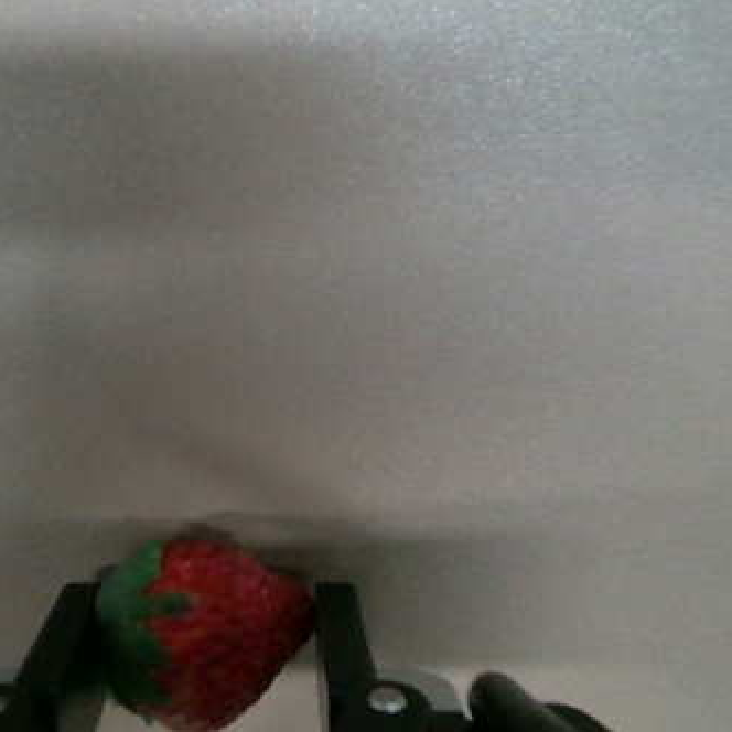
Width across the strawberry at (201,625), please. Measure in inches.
1.3 inches
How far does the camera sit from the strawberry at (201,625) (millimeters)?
140 millimeters
